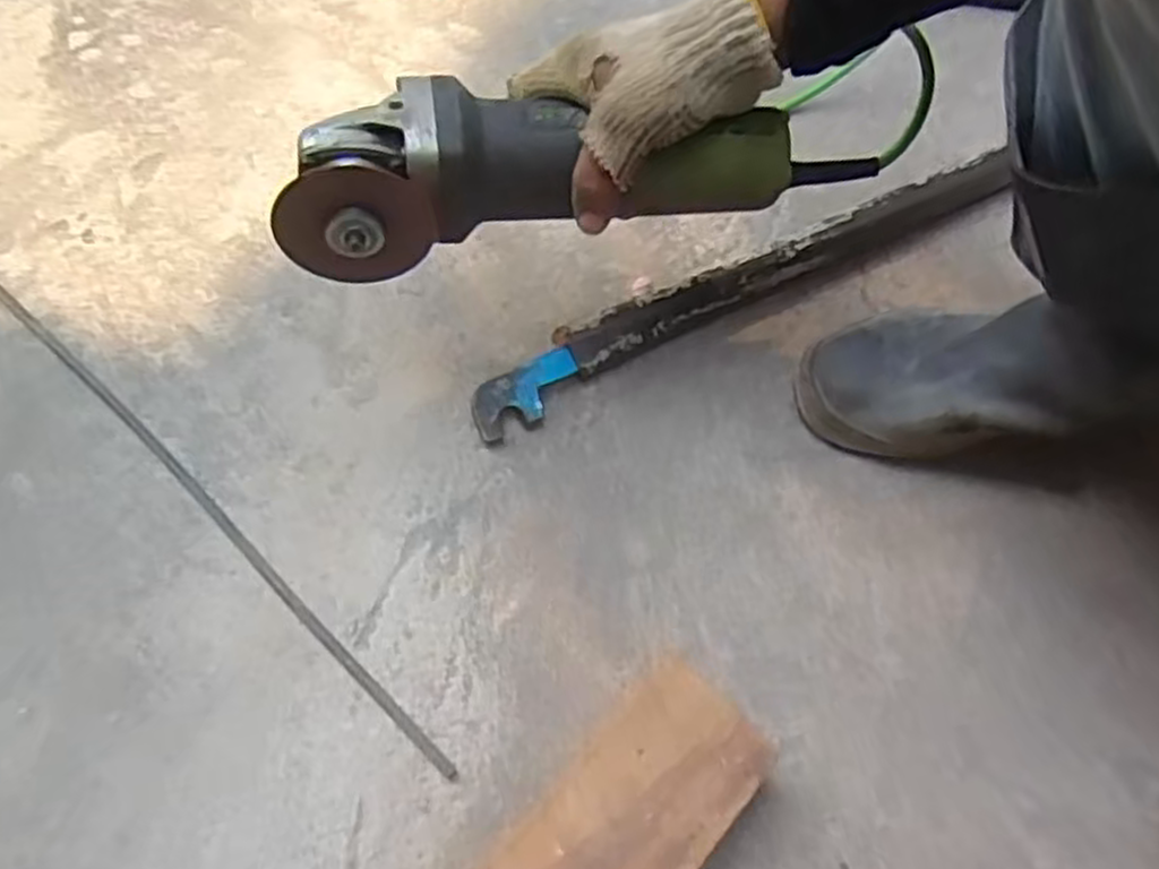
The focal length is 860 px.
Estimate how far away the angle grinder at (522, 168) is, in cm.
47.3
